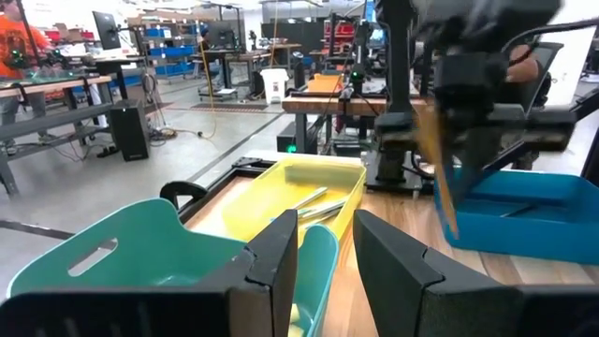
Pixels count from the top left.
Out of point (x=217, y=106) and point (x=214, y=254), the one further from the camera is point (x=217, y=106).
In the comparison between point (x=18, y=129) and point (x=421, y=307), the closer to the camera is point (x=421, y=307).
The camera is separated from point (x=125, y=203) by 2307 mm.
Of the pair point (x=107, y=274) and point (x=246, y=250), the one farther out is point (x=107, y=274).
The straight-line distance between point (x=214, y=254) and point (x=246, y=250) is 350 mm.
